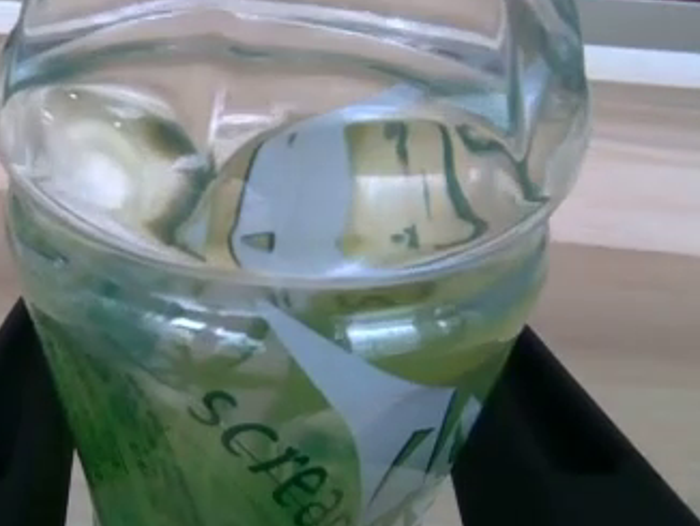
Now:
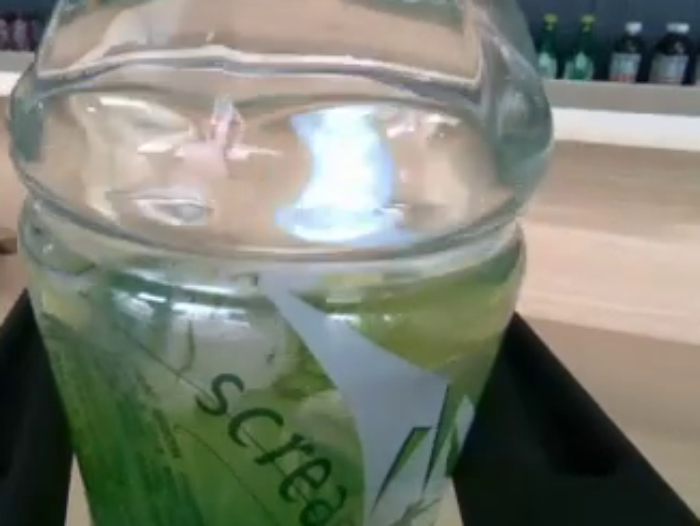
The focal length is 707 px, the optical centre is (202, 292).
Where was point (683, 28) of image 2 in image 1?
out of view
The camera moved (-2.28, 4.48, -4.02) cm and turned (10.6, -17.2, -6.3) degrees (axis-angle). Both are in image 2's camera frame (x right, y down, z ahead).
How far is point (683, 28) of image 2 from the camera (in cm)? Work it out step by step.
Same point in image 1: out of view, so can't triangulate
Depth ≈ 158.9 cm
